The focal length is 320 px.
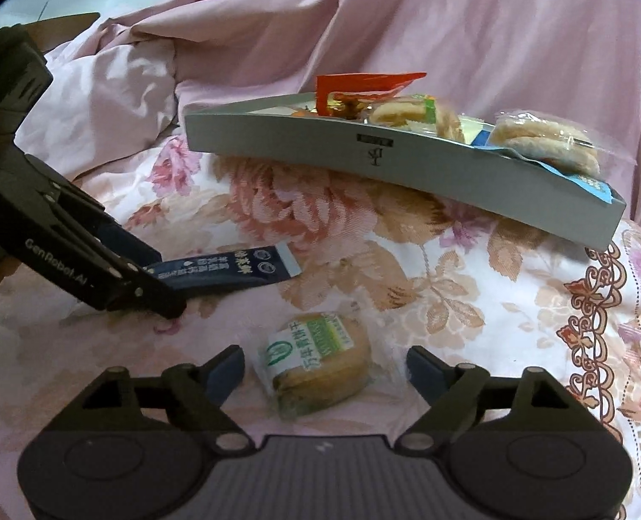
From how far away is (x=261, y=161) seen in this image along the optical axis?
268 millimetres

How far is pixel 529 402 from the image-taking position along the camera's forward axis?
6.1 cm

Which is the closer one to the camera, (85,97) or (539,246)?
(539,246)

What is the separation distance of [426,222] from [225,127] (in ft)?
0.553

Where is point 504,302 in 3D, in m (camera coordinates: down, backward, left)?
(0.028, -0.187, -0.126)

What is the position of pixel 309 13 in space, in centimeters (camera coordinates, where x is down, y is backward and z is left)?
(-34.0, -33.2, 1.6)

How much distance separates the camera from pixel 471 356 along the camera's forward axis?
15.7 centimetres

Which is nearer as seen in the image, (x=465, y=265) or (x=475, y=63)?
(x=465, y=265)

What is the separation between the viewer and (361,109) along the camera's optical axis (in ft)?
0.666

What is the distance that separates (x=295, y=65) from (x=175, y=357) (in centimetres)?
43.3

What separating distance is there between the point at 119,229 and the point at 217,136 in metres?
0.109

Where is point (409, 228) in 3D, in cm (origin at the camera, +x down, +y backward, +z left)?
(-2.3, -21.3, -6.2)

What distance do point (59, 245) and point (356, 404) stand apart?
150mm

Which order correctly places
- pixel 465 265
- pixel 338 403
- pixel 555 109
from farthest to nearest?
pixel 555 109 > pixel 465 265 > pixel 338 403

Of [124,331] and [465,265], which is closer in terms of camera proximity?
[124,331]

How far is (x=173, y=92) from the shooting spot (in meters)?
0.392

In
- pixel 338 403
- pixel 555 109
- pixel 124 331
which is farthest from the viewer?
pixel 555 109

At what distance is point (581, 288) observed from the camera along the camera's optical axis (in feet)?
0.521

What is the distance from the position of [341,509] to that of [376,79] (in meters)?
0.235

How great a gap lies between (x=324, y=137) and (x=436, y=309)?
13.0cm

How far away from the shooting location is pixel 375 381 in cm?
14.5

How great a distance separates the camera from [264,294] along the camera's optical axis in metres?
0.195

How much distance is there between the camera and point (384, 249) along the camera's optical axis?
0.725 ft
